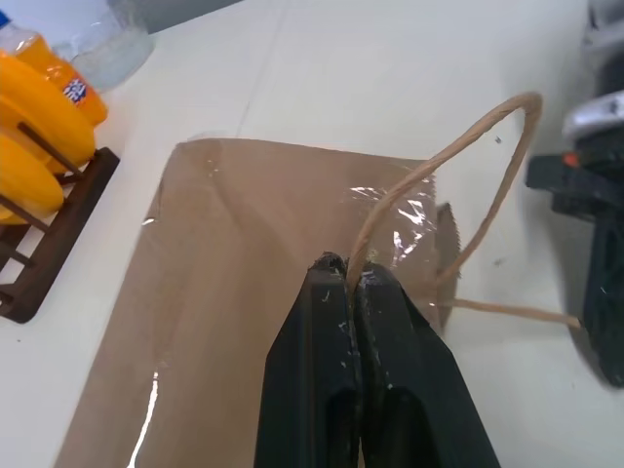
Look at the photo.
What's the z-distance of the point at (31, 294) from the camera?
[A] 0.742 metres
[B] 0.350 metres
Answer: B
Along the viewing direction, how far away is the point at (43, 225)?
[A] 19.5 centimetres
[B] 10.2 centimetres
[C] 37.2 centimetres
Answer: C
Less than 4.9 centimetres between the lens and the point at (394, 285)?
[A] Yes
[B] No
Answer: B
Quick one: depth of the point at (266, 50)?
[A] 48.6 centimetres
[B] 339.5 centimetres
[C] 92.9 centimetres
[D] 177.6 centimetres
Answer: A
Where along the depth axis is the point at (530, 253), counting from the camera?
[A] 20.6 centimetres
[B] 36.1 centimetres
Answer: A
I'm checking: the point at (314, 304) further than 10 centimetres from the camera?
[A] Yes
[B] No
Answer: B
